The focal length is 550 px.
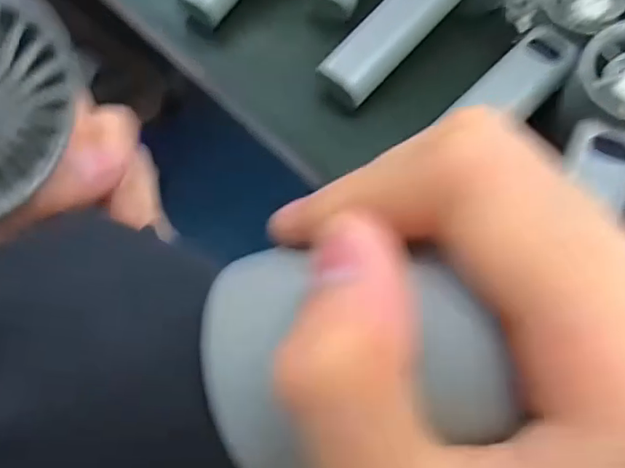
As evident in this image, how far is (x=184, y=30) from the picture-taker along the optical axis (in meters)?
0.366

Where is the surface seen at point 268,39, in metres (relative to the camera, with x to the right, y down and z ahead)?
(-0.029, -0.127, 0.361)

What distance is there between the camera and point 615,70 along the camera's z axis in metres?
0.280

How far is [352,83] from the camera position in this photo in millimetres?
313

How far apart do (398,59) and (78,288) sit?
24.7 cm

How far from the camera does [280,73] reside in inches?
14.05

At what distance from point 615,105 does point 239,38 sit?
22.6 centimetres

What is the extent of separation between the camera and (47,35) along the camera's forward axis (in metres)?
0.126

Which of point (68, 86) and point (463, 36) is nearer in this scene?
point (68, 86)

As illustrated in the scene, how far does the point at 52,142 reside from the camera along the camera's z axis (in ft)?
0.462

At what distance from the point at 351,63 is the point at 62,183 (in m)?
0.205

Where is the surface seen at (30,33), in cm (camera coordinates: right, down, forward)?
(-6.3, -4.5, 12.3)

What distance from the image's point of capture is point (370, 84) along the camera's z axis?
12.61 inches

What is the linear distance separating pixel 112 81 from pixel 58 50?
28.87 inches

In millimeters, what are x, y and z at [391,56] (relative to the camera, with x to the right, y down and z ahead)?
(46, -104, 325)

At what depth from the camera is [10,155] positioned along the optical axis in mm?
132

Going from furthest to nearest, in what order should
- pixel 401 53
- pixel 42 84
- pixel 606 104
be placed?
1. pixel 401 53
2. pixel 606 104
3. pixel 42 84

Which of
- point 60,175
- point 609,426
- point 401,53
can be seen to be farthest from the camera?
point 401,53

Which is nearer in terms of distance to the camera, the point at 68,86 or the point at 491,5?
the point at 68,86

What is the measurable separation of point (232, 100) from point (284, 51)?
0.152 feet

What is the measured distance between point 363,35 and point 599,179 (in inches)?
5.95

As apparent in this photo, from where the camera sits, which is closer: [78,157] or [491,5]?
[78,157]

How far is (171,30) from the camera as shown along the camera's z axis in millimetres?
368
